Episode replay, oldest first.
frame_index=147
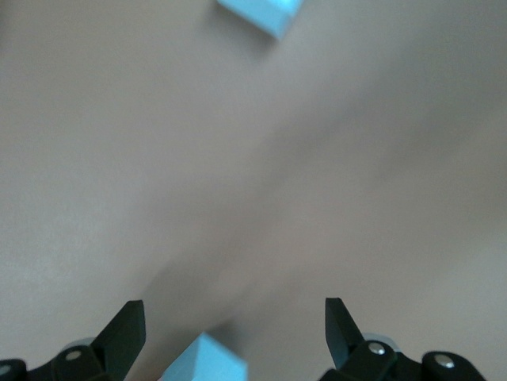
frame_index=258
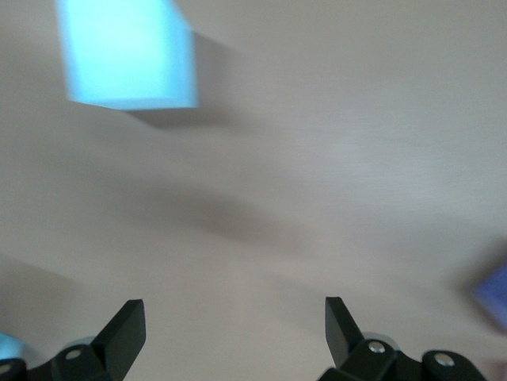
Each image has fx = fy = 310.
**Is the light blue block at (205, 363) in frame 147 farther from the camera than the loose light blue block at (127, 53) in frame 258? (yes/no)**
yes

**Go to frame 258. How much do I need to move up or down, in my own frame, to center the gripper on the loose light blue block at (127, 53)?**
up 14.0 centimeters

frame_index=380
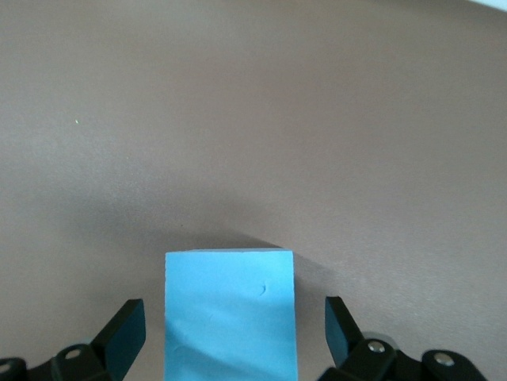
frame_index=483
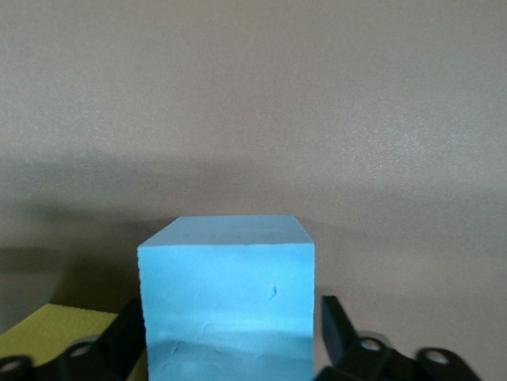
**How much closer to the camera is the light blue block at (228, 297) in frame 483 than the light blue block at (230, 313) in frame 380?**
2.8 centimeters

